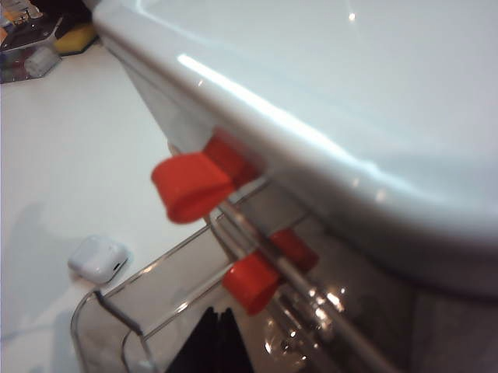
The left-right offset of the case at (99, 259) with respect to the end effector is 147 millimetres left.
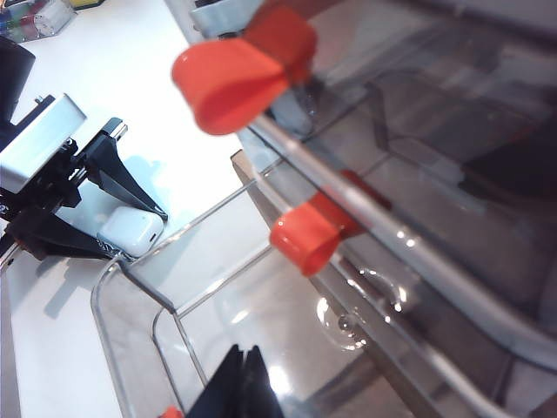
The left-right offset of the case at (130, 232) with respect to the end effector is 128 millimetres left.
